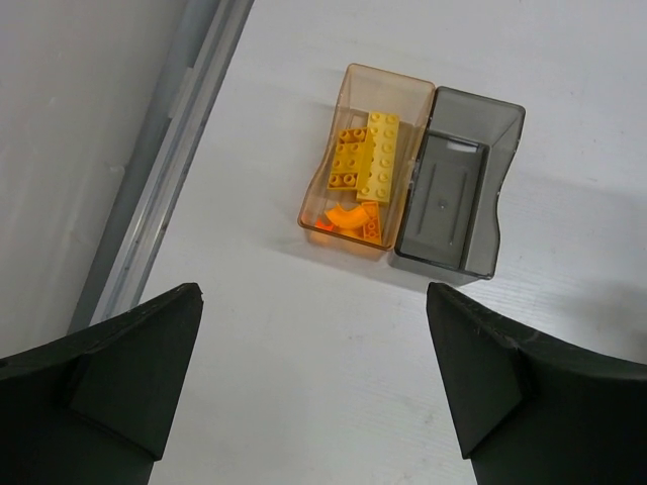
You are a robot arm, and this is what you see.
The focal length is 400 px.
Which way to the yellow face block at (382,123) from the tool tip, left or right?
right
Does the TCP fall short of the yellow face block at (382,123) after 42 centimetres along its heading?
no
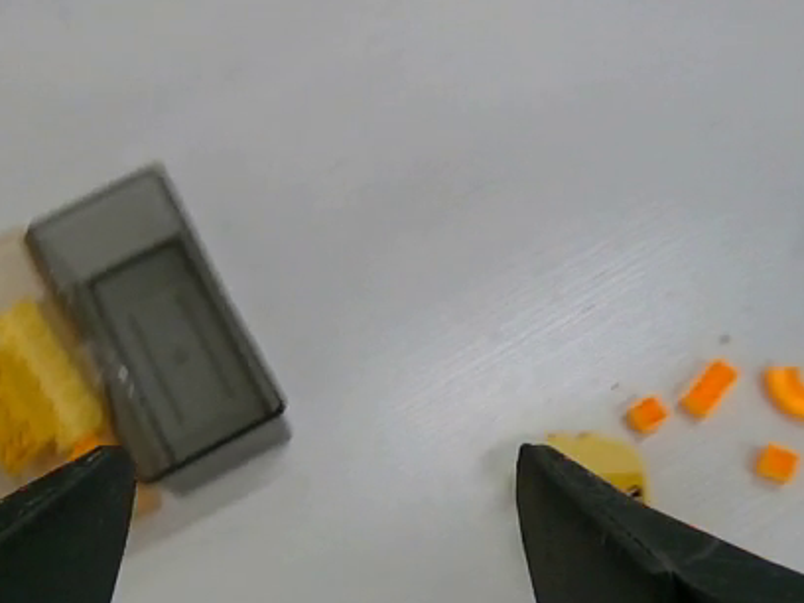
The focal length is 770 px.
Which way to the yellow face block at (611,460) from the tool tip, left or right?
right
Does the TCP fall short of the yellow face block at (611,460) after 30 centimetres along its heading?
no
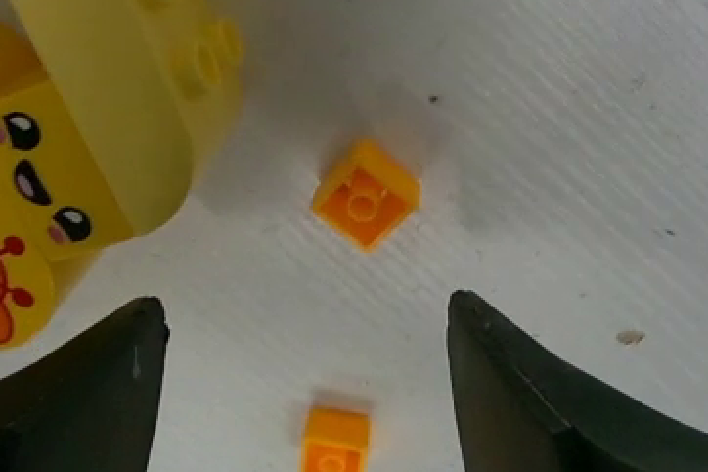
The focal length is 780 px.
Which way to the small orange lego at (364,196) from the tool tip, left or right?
right
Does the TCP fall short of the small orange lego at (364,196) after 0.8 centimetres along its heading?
yes
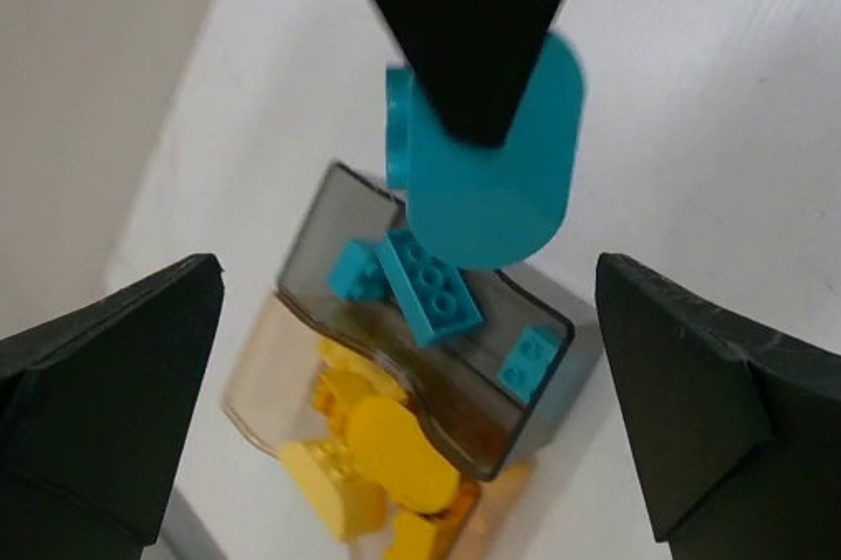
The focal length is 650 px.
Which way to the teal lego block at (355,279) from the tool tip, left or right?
left
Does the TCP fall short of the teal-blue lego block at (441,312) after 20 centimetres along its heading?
no
